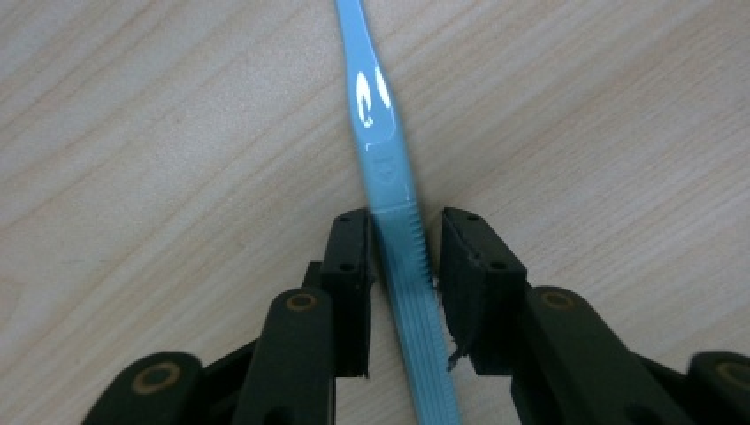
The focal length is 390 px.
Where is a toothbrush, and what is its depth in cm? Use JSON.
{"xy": [375, 126], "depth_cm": 10.0}
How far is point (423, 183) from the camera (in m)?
0.107
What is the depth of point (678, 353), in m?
0.118
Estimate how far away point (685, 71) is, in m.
0.100
